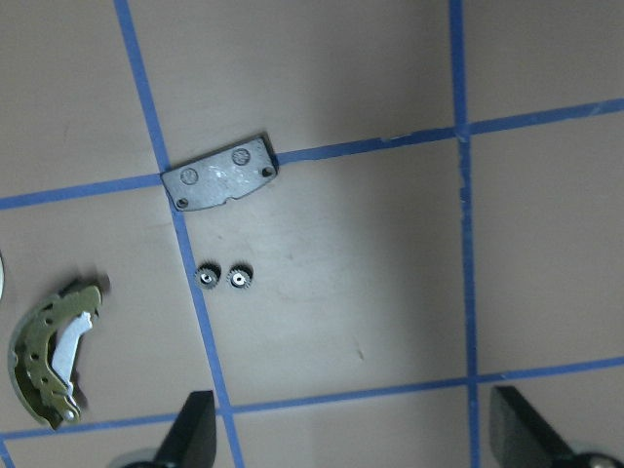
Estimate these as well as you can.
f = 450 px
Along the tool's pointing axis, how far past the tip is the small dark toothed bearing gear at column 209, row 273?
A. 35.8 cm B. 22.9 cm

B. 22.9 cm

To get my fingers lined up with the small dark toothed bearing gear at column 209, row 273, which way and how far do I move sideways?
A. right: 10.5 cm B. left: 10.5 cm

B. left: 10.5 cm

